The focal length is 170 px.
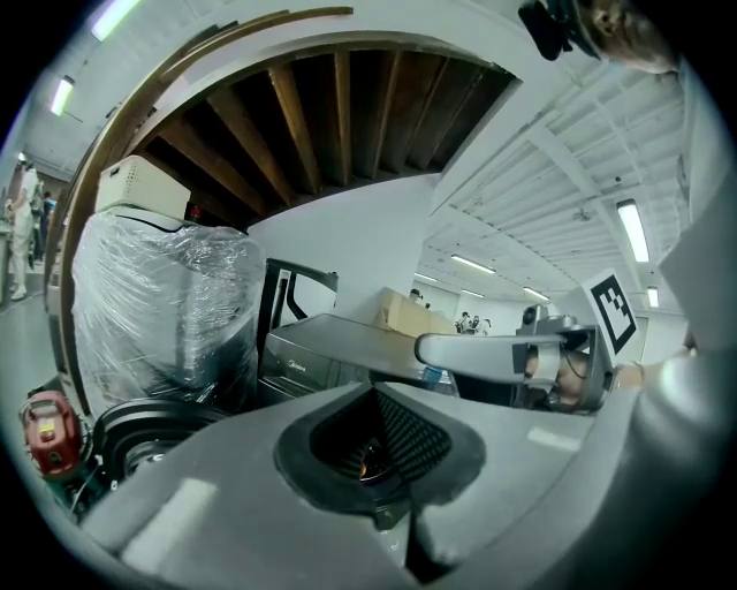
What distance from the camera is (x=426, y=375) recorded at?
0.385 m

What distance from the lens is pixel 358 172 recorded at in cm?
133.0

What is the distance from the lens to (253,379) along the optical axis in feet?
1.889

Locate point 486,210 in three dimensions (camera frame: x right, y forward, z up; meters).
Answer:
(1.574, 1.946, 1.203)

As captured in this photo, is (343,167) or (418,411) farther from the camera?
(343,167)

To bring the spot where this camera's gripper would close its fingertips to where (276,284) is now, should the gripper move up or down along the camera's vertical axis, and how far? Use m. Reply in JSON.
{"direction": "up", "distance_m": 0.145}

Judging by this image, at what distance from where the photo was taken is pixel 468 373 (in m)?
0.103

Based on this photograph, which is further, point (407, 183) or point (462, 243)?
point (462, 243)

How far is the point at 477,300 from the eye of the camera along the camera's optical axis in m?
4.551

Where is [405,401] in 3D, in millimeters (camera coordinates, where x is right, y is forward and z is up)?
(18, 81, -53)

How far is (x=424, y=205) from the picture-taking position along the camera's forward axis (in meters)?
1.510

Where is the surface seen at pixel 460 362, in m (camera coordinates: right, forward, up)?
(0.061, 0.106, -0.043)

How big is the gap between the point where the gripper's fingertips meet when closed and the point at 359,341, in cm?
45.8

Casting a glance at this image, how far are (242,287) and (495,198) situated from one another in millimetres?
2554

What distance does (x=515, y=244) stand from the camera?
2.363m

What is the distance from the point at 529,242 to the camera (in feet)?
7.317

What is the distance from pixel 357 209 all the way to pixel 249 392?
1.498 meters

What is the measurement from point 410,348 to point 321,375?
0.368 meters

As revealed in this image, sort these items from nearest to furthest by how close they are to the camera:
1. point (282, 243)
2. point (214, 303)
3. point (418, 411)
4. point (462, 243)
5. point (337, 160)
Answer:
point (418, 411) < point (214, 303) < point (337, 160) < point (282, 243) < point (462, 243)

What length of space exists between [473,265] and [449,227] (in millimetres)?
1378

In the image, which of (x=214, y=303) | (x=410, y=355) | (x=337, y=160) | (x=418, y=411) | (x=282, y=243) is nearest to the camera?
(x=418, y=411)

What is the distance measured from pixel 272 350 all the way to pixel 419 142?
173.3 cm

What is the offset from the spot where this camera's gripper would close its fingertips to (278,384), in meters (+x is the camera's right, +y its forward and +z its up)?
(-0.235, 0.267, -0.158)

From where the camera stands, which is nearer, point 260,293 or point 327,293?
point 260,293

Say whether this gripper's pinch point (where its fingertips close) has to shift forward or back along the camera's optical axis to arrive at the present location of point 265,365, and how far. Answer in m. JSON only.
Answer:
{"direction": "forward", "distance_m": 0.274}

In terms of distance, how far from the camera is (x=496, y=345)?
0.319 feet

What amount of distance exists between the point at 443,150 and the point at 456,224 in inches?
55.30
